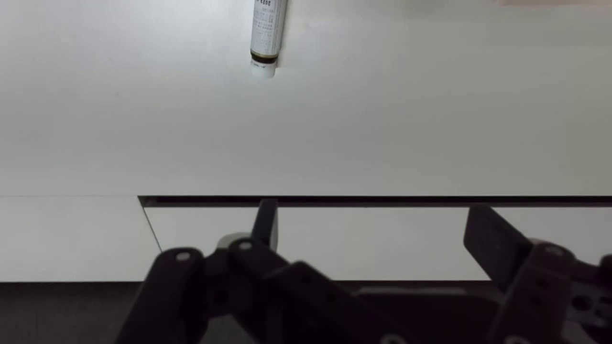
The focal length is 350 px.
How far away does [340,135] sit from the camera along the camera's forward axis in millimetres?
371

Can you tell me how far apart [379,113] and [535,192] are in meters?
0.231

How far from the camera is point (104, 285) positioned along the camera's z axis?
53.6 cm

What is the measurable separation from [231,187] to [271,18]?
0.682 feet

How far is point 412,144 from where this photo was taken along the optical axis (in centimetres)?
37.7

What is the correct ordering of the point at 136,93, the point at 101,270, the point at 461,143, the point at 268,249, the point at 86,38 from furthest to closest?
the point at 101,270 → the point at 461,143 → the point at 136,93 → the point at 86,38 → the point at 268,249

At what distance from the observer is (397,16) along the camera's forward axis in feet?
0.960

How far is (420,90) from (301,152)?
13.7cm

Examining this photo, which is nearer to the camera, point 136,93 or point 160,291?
point 160,291

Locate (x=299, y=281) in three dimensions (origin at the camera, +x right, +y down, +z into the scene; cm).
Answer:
(-0.2, 2.8, 9.0)

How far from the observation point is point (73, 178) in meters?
0.405

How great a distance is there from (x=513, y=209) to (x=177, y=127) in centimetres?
41.1

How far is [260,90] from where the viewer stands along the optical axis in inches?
13.22

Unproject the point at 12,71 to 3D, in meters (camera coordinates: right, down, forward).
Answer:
(-0.271, -0.094, 0.322)

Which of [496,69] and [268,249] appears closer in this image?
[268,249]

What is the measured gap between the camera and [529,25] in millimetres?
298

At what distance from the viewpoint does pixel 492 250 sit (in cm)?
13.8

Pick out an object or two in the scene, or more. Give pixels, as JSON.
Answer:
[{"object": "tray", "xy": [550, 2]}]
